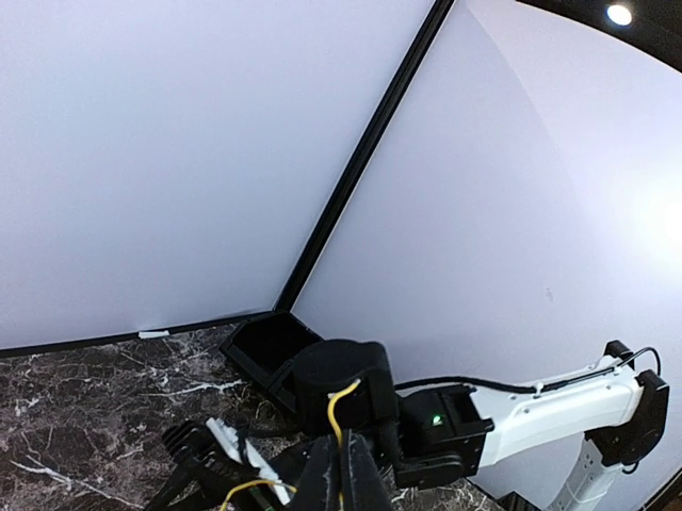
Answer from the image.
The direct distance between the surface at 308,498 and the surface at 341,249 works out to 80.7 cm.
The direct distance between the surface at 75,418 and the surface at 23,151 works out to 34.3 cm.
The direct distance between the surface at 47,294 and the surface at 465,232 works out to 75.3 cm.
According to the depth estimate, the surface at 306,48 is 54.8 cm from the camera.
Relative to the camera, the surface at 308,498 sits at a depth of 6.3 cm.
